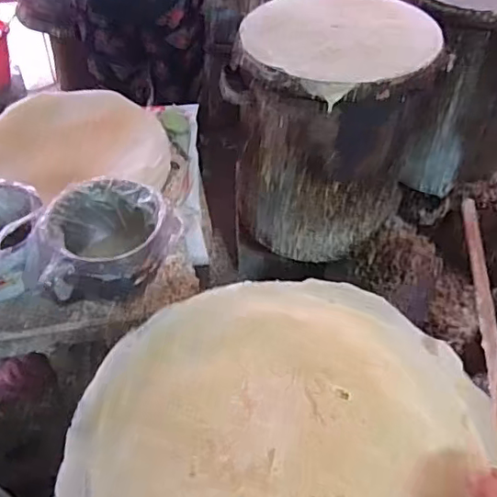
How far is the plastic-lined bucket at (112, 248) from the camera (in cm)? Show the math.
Edge pixels: (33, 237), (180, 236)
Physical size ≈ 18.8 cm
Size in pixels = sqrt((180 - 33)^2 + (237 - 236)^2) = 147 px
Focal length ≈ 560 px
Depth = focal length * physical size / size in pixels = 560 * 18.8 / 147 = 71.6 cm
